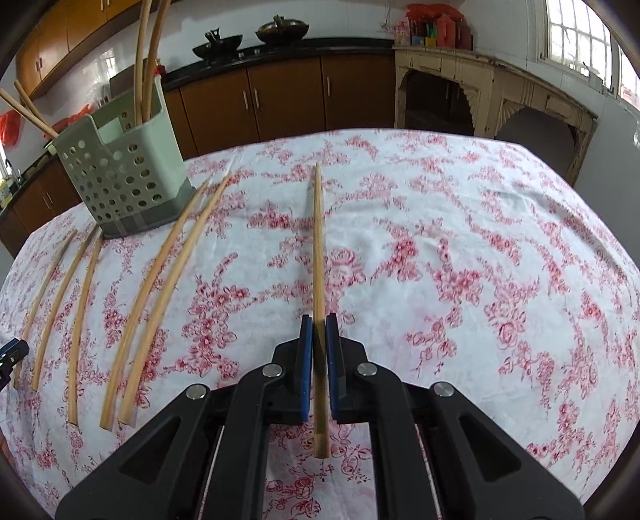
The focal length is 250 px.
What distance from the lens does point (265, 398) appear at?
0.07 m

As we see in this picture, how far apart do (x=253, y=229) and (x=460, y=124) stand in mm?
1130

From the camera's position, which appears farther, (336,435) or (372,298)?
(372,298)

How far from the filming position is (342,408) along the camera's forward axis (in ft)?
0.22

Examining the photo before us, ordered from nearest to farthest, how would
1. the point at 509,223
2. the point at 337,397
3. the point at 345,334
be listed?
the point at 337,397 < the point at 345,334 < the point at 509,223

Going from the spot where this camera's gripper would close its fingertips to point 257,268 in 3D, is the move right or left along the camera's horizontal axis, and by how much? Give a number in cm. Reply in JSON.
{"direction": "left", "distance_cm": 4.3}

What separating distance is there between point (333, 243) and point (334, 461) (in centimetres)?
13.6

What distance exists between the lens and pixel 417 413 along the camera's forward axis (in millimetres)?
63

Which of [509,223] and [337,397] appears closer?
[337,397]

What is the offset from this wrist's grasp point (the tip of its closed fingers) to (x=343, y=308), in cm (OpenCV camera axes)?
(1.2, -0.9, 0.9)

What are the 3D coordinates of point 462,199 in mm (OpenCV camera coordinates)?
(139, -59, 206)

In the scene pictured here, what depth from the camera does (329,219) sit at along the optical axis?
7.58 inches

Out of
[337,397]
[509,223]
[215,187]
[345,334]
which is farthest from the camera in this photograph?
[215,187]

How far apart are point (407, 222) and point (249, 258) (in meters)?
0.12

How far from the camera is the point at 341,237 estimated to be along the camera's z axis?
17.8cm

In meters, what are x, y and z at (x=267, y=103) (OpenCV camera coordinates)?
(-0.270, -0.805, 1.063)

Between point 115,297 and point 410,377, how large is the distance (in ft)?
0.73

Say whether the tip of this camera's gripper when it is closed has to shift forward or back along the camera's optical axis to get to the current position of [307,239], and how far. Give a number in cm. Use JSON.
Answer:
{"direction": "forward", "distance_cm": 5.0}

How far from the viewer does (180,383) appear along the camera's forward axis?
4.33 inches

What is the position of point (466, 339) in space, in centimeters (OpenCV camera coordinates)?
(8.4, 4.5, 11.7)

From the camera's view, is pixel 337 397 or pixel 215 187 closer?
pixel 337 397

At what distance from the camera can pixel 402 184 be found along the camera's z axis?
8.88 inches

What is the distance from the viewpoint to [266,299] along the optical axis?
146 millimetres

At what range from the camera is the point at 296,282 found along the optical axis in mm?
153

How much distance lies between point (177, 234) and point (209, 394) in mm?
172

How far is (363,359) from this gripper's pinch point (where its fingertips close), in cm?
4.5

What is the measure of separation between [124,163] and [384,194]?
23.8 centimetres
